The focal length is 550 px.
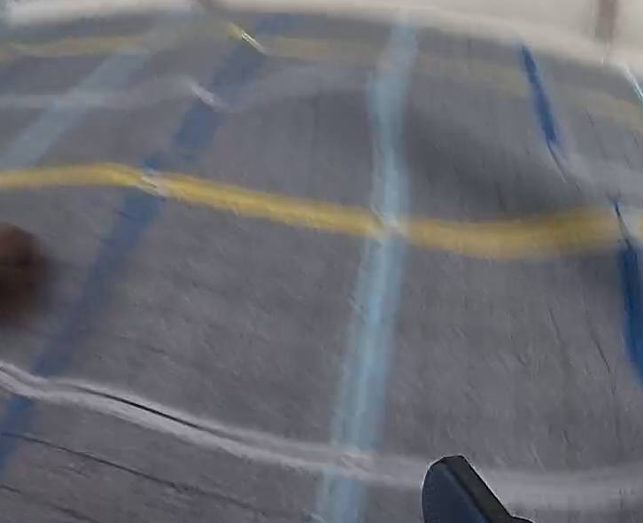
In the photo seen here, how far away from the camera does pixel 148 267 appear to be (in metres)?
0.199

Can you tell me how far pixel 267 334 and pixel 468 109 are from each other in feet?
0.694

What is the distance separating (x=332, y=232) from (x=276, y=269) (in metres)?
0.031

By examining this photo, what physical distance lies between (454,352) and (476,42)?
333mm

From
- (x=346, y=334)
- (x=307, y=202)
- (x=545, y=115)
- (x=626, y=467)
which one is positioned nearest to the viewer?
(x=626, y=467)

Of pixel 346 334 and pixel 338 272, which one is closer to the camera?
pixel 346 334

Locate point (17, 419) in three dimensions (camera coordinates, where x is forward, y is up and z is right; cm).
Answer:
(14.5, -4.9, -9.3)

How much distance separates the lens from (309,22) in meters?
0.439

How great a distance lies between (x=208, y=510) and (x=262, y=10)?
17.78 inches

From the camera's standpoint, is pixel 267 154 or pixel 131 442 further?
pixel 267 154

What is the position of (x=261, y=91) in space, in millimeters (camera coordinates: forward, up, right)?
(317, 102, -33)

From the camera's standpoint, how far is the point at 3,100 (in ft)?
1.094

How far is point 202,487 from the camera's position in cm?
13.6

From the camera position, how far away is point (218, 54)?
0.367 m

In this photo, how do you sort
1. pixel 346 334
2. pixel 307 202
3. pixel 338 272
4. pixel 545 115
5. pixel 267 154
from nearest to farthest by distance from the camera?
pixel 346 334
pixel 338 272
pixel 307 202
pixel 267 154
pixel 545 115

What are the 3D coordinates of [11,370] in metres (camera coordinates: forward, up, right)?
(0.160, -0.037, -0.104)

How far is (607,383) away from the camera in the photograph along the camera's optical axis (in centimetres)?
16.3

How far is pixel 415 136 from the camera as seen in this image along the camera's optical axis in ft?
0.826

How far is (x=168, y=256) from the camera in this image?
0.669 ft

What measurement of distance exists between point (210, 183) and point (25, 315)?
101 mm

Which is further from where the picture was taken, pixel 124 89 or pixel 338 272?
pixel 124 89

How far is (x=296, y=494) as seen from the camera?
13.7 cm

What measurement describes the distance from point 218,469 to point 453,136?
17.6 centimetres
